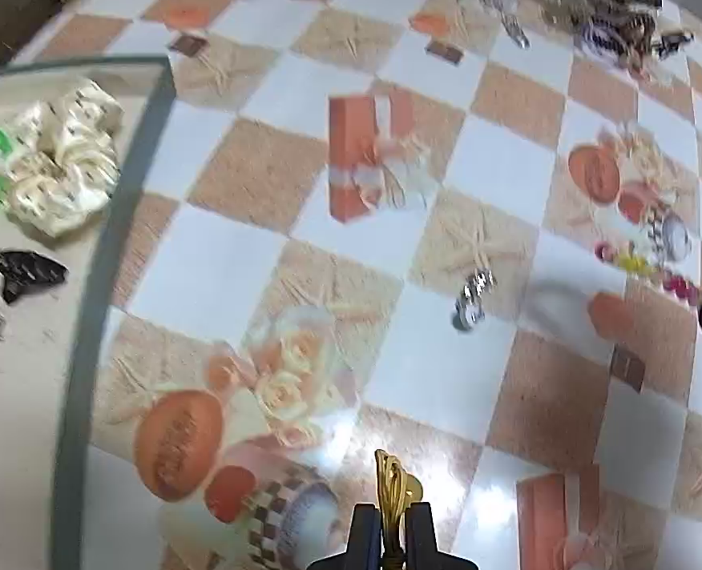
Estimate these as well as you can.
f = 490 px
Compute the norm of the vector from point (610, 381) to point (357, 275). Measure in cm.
15.3 cm.
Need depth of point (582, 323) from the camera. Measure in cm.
25.9 cm.
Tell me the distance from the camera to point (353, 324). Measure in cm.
24.2 cm.
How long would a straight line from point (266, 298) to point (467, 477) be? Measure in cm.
13.2 cm.
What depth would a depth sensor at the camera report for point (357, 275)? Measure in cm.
25.3 cm.
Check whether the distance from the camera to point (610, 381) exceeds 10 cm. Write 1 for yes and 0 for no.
1
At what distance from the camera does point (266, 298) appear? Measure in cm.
24.3 cm.
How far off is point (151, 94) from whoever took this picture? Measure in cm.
24.1 cm.
